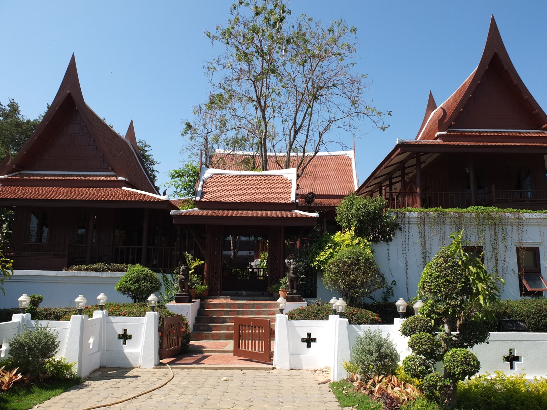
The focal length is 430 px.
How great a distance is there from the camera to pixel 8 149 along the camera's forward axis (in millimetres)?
25125

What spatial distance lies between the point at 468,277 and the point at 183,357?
6.26 m

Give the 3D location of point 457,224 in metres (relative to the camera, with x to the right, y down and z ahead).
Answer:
(5.61, 0.60, 13.04)

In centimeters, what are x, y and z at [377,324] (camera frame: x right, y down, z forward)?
(198, 227, 809)

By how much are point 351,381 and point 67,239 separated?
36.2 feet

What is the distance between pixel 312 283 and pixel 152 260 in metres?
5.74

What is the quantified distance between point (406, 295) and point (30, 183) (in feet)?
44.3

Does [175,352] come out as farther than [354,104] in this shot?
No

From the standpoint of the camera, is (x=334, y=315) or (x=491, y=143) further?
(x=491, y=143)

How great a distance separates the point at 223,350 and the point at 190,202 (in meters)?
10.4

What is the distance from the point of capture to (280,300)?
868cm

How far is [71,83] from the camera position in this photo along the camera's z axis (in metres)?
16.3

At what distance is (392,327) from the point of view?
7965mm

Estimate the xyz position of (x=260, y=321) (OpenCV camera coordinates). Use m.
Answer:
(-0.27, 2.46, 9.02)

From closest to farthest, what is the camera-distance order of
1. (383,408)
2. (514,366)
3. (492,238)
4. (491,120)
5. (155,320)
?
(383,408) → (514,366) → (155,320) → (492,238) → (491,120)

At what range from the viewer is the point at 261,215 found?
1273cm

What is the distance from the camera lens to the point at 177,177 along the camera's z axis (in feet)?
69.9

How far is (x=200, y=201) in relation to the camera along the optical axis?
1361 centimetres

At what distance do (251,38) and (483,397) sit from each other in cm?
1671

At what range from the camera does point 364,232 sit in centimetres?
1284

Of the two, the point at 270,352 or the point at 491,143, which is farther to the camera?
the point at 491,143

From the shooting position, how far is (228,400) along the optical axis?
658 cm

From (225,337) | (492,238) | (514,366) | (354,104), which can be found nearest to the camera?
(514,366)
